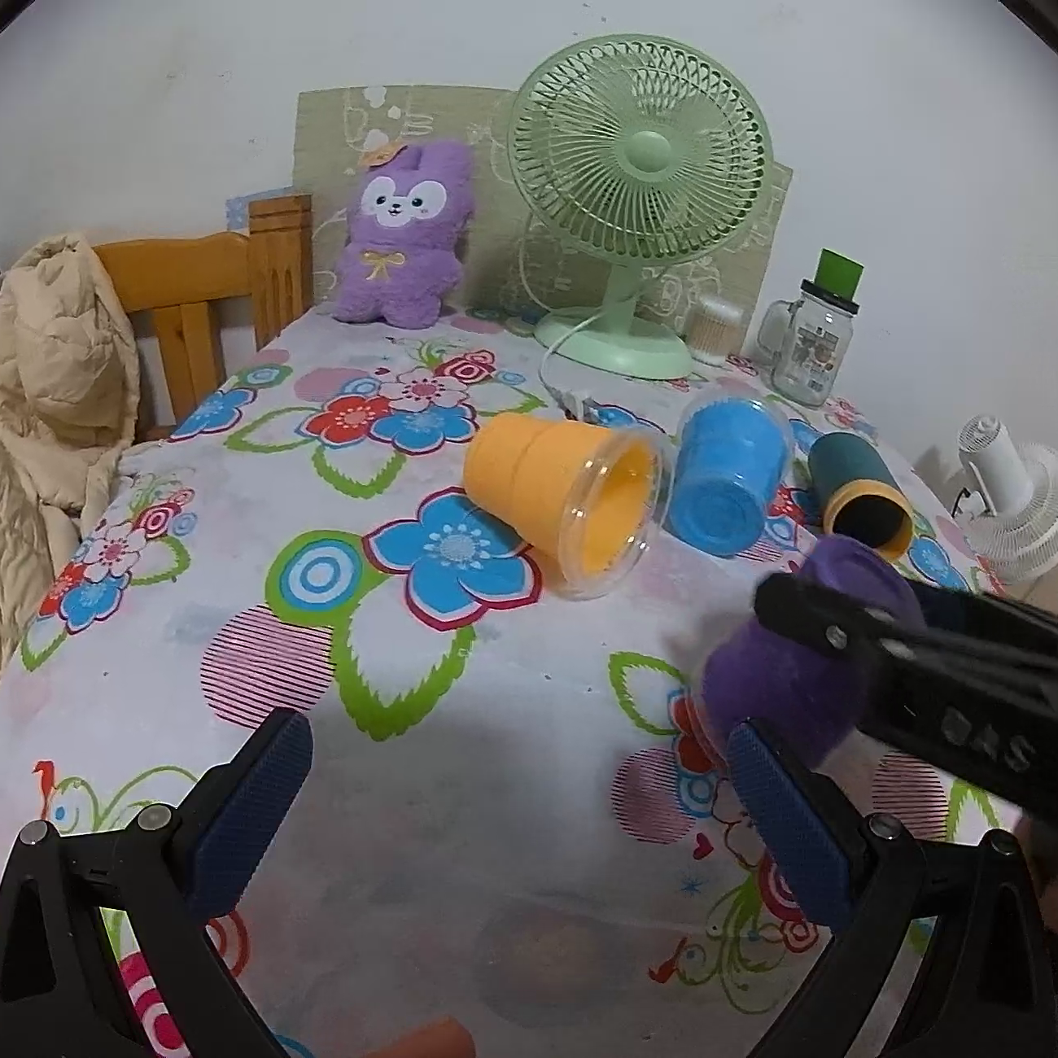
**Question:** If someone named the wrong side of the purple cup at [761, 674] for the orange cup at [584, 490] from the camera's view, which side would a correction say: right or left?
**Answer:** Left

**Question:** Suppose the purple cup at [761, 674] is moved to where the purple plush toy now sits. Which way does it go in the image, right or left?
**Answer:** Left

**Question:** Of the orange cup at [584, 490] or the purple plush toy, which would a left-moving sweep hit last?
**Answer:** The purple plush toy

